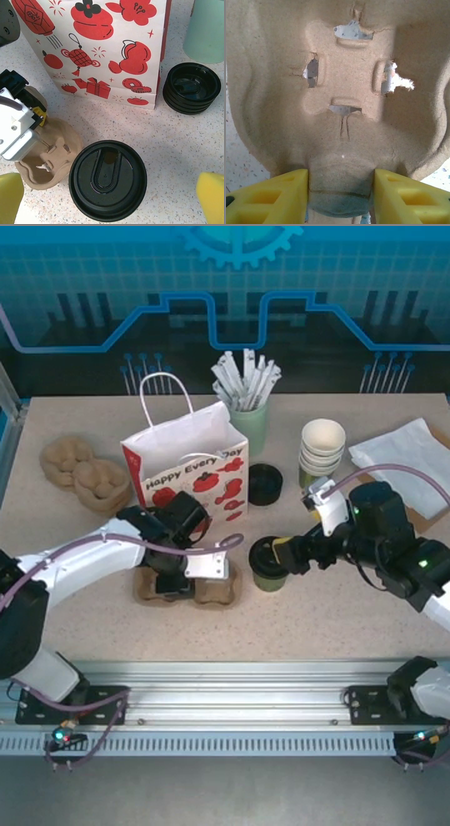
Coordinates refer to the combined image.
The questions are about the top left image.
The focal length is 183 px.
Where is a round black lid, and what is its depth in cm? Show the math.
Pixel: (107, 179)
Endpoints: (68, 181), (146, 181)
Size in pixels = 146 - 68 = 78 px
Real size ≈ 8.6 cm
Distance from the camera = focal length × real size / size in pixels = 183 × 8.6 / 78 = 20.2 cm
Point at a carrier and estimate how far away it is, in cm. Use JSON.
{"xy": [57, 149], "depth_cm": 31.2}
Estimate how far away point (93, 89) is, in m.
0.362
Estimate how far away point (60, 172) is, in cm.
27.4
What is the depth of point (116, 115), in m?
0.368
